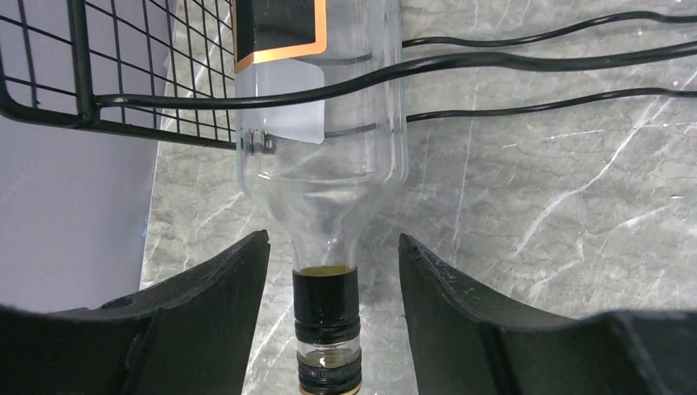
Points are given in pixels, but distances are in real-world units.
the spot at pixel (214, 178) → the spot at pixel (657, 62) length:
10 inches
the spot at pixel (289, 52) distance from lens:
5 inches
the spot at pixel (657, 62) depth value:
7 inches
